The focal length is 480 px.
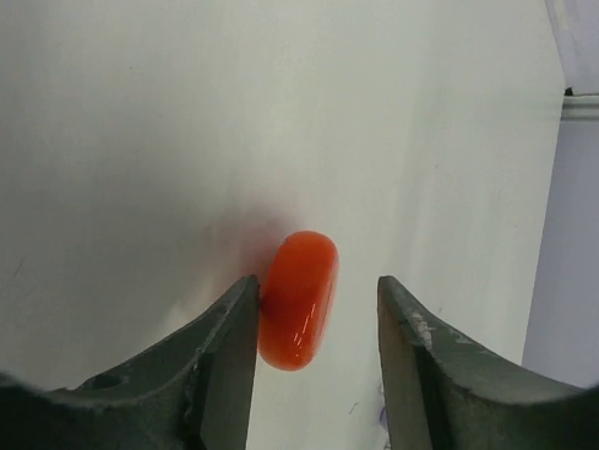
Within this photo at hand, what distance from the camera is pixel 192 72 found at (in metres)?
0.140

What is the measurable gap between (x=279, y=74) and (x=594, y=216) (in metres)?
0.683

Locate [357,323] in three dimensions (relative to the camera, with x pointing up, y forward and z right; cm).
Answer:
(-5.0, 24.1, 2.9)

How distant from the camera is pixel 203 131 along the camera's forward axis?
14.6cm

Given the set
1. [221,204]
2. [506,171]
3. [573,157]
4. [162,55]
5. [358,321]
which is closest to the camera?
[162,55]

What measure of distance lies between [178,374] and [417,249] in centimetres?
23.4

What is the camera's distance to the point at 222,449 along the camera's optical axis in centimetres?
9.0

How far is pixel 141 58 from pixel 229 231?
60 millimetres

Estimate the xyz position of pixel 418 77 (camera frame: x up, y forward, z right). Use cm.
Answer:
(8.2, 26.4, 6.7)

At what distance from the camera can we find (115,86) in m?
0.121

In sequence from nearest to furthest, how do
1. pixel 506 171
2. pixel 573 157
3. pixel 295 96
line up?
pixel 295 96 → pixel 506 171 → pixel 573 157

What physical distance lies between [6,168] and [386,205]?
18.3 cm

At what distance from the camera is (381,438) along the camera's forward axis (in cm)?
28.4

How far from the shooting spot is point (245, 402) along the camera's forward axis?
120mm

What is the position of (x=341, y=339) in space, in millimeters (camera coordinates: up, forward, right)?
(-55, 230, 20)

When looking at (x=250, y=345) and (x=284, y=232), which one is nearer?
(x=250, y=345)

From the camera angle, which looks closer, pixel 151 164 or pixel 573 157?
pixel 151 164

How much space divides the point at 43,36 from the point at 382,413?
0.833 feet

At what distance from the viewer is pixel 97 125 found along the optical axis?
4.68 inches

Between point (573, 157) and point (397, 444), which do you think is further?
point (573, 157)

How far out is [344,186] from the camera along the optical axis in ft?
0.705

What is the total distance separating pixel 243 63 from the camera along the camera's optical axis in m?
0.155

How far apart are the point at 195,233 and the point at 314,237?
0.039m
